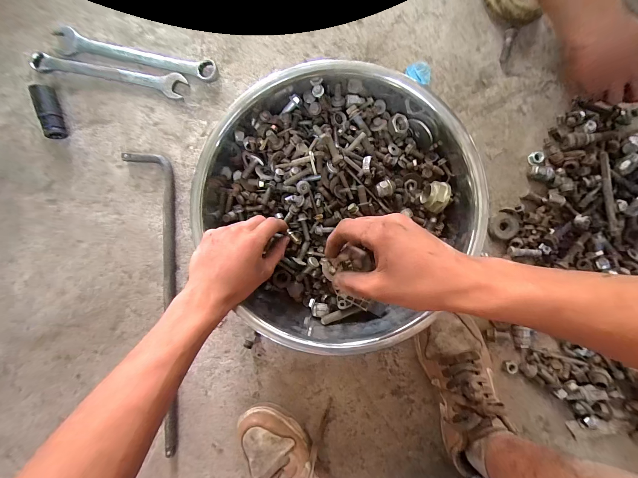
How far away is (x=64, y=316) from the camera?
437 mm

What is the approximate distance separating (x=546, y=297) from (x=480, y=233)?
0.493 ft

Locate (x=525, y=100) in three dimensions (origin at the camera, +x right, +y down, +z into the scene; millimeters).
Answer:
(344, -230, 454)

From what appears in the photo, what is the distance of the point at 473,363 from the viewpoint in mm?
385

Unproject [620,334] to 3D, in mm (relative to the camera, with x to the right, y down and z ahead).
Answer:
(191, 61, 174)

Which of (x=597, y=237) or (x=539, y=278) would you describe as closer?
(x=539, y=278)

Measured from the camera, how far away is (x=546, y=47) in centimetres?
45.6

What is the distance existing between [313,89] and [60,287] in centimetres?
49.8

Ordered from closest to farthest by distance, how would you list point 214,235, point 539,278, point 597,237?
point 539,278, point 214,235, point 597,237

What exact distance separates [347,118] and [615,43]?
33.4 centimetres

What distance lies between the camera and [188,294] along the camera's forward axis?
0.287 m

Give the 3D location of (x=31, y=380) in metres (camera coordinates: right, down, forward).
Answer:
(-0.441, 0.218, 0.419)

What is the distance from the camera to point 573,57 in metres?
0.357

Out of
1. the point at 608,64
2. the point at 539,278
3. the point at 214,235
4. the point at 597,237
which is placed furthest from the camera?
the point at 597,237

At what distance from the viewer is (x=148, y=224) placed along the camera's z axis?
17.77 inches

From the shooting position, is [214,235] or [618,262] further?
[618,262]

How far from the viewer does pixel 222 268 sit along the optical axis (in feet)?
0.948

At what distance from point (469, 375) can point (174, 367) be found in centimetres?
36.3

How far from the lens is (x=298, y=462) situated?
398 mm

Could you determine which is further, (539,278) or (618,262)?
(618,262)

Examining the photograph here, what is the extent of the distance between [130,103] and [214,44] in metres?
0.168

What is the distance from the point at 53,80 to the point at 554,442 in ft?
3.250

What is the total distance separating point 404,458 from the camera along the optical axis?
1.471 ft
